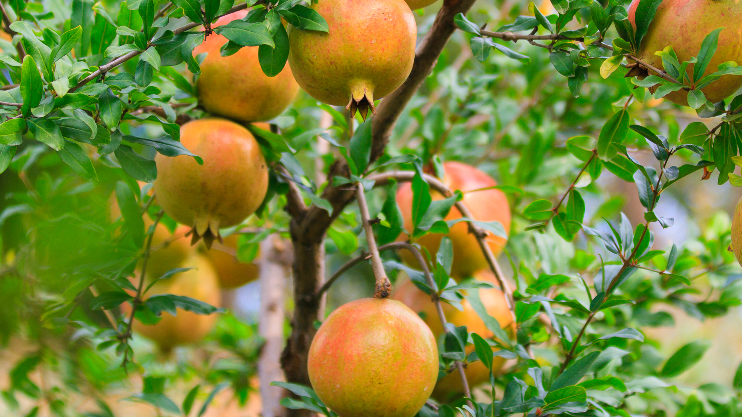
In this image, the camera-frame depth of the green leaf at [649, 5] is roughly 0.580 meters.
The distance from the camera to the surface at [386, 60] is 0.572 meters.
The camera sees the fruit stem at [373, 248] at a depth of 0.639 meters.
